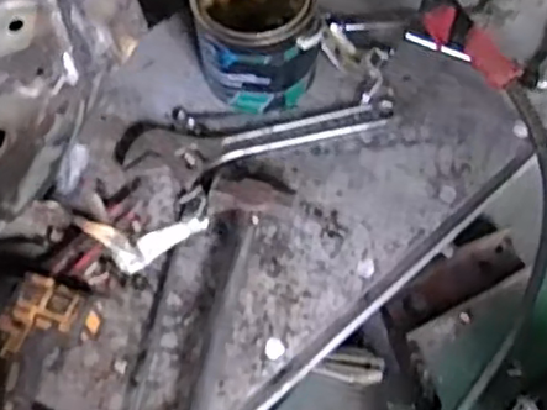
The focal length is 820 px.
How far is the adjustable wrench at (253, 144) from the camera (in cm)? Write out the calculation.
Opposite edges: (113, 151), (384, 123)
Actual size across the line of sight ~ 35.4 cm
Size in the image = sqrt((384 - 113)**2 + (151 - 123)**2) = 272 px
Distance from the camera = focal length * actual size / size in the image = 820 * 35.4 / 272 = 106.7 cm
